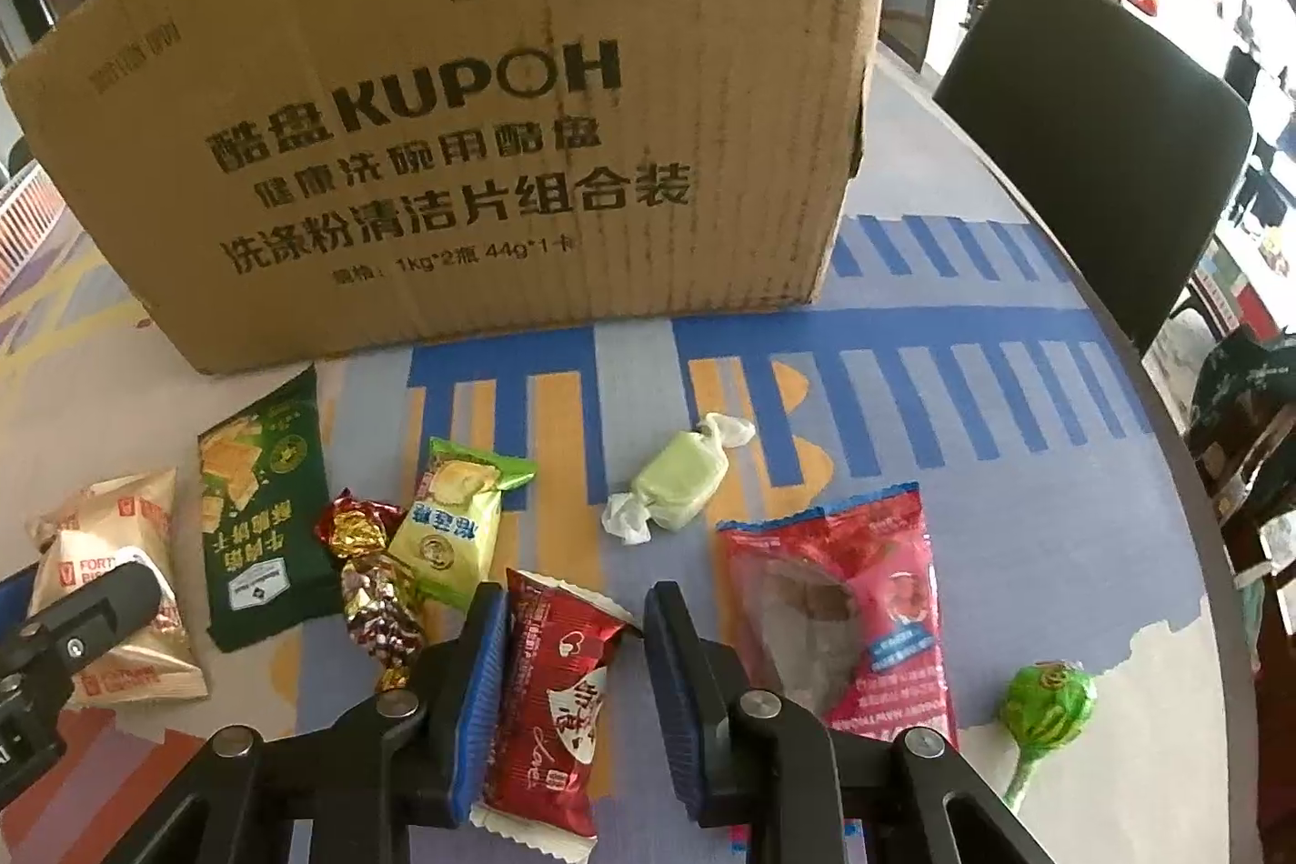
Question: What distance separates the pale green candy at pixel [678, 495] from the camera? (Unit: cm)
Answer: Approximately 13.4 centimetres

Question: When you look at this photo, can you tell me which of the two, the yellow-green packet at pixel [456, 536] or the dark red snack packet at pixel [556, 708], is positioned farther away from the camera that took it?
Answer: The yellow-green packet

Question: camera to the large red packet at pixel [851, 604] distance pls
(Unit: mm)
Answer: Approximately 109 millimetres

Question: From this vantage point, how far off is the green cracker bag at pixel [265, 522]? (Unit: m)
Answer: Approximately 0.141 metres

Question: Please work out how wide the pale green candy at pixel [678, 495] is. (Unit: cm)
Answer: Approximately 1.8 centimetres

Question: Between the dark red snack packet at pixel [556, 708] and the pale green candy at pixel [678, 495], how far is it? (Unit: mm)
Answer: Approximately 59 millimetres

